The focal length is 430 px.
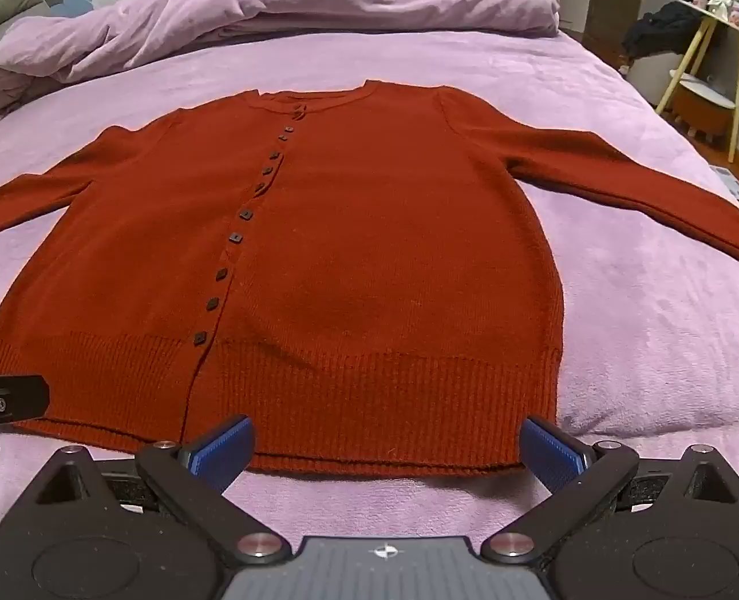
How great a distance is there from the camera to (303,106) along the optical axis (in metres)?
0.510

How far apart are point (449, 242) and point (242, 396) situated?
0.616ft

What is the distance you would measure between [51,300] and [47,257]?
0.259ft

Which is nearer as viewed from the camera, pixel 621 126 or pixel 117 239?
pixel 117 239

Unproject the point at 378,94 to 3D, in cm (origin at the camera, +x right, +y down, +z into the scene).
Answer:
(0.9, -27.5, 52.4)

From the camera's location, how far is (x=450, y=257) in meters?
0.310

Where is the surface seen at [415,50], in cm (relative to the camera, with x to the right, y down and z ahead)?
(8.2, -47.1, 69.9)

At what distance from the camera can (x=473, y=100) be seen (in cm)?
49.1

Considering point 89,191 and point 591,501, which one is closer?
point 591,501

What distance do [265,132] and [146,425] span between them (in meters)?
0.361

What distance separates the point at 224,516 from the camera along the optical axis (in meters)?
0.061

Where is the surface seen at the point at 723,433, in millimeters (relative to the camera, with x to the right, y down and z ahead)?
(249, 92, 211)

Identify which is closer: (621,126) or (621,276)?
(621,276)

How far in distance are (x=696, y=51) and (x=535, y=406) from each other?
2304 mm

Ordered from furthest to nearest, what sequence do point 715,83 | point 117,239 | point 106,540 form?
point 715,83 → point 117,239 → point 106,540

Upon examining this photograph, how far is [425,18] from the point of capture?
799 mm

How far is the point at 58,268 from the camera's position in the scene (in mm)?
329

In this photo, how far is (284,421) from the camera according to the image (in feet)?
0.774

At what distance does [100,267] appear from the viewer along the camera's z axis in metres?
0.319

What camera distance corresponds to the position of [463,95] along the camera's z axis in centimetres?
49.7

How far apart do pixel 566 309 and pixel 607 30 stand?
3.668 m

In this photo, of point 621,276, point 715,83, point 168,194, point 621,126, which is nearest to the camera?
point 621,276

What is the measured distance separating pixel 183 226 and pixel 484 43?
0.724 metres
